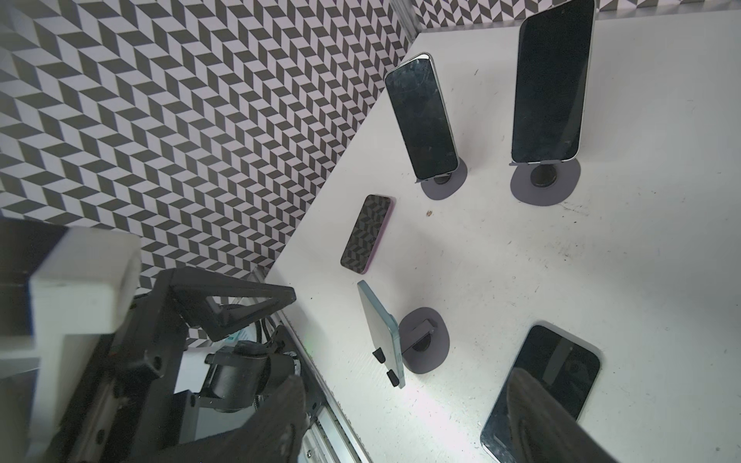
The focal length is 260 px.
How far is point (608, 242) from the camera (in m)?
0.30
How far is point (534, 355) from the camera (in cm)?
29.2
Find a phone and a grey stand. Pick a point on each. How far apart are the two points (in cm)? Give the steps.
Phone: pixel (413, 85), depth ≈ 34.6 cm
Grey stand: pixel (423, 332), depth ≈ 35.8 cm
Difference across the image ≈ 31.5 cm
Depth difference = 35.8 - 34.6 = 1.2 cm
Total distance = sqrt(difference across the image^2 + depth difference^2) = sqrt(31.5^2 + 1.2^2) = 31.5 cm
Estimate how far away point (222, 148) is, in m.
0.54
